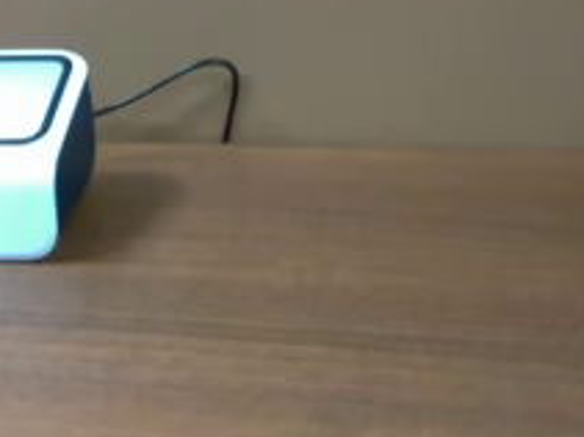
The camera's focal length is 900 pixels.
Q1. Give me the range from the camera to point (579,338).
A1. 42.8 cm.

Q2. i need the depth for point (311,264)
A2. 49.7 cm.

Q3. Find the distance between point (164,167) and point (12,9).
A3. 15.8 cm.

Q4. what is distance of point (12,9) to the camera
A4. 62.2 cm.

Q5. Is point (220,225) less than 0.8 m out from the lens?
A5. Yes.

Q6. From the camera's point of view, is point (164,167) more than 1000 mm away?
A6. No.

